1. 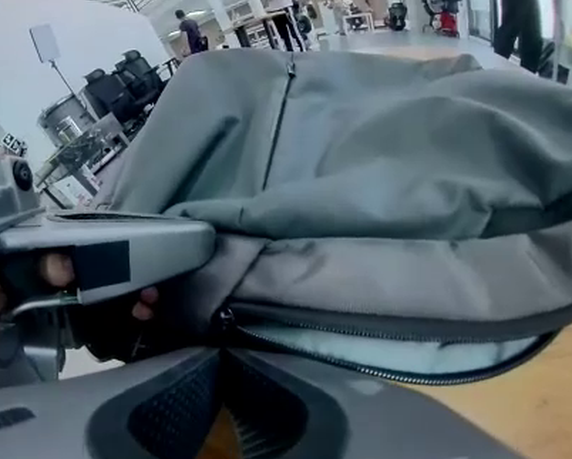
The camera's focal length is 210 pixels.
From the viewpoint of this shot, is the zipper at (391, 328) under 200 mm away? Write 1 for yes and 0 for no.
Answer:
1
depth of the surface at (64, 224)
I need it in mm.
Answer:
58 mm
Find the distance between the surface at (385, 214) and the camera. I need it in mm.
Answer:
116 mm
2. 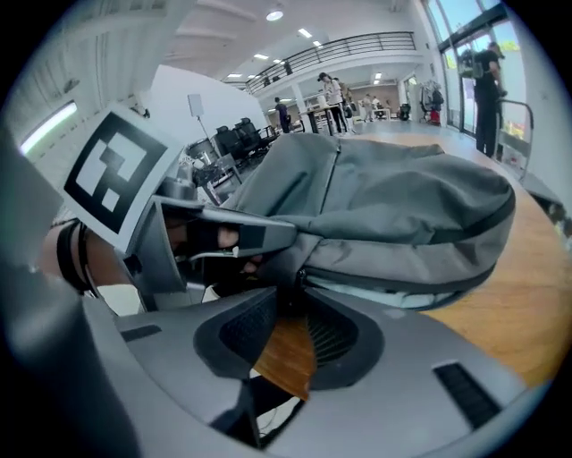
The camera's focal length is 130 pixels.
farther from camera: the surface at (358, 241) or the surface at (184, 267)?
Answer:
The surface at (358, 241)
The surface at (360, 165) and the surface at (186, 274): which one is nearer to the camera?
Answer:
The surface at (186, 274)
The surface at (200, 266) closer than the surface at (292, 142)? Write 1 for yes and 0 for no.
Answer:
1
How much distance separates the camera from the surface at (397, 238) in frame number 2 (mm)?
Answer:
119 mm
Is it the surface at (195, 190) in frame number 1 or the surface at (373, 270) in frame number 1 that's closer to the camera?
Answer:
The surface at (373, 270) in frame number 1
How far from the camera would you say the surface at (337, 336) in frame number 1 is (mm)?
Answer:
94 mm
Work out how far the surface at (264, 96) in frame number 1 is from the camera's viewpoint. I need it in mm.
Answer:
210 mm
